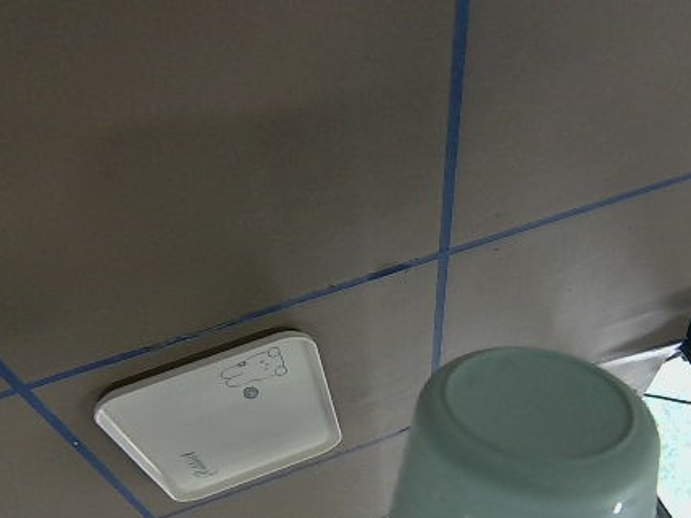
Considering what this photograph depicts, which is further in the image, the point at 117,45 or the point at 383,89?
the point at 383,89

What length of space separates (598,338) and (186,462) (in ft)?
1.826

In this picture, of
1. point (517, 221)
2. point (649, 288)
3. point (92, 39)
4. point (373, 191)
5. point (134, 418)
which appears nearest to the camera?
point (92, 39)

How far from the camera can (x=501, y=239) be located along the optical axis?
0.723m

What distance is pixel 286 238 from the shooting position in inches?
24.17

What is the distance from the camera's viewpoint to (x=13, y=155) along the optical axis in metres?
0.467

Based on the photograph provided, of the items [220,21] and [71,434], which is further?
[71,434]

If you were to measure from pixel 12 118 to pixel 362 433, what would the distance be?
660mm

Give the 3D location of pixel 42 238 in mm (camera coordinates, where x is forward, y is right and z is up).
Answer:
(527, -209, 14)

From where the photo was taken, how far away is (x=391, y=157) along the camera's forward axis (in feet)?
1.899

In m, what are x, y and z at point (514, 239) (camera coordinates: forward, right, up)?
(0.730, 0.165, 0.019)

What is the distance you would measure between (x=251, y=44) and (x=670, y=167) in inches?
17.87

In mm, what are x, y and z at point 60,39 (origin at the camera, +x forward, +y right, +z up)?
(419, -154, 118)

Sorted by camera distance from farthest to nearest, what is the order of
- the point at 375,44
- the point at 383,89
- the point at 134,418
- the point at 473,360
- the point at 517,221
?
1. the point at 134,418
2. the point at 517,221
3. the point at 383,89
4. the point at 375,44
5. the point at 473,360

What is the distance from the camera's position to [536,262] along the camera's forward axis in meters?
0.779

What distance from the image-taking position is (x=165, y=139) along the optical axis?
0.496 meters

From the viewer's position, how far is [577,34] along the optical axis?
54.3 centimetres

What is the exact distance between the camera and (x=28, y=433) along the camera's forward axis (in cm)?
71.4

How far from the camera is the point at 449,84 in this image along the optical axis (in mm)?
540

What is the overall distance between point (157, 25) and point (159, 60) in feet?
0.077

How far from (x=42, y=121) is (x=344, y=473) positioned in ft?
2.474

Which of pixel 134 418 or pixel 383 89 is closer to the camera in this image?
pixel 383 89

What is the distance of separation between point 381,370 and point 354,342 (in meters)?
0.089
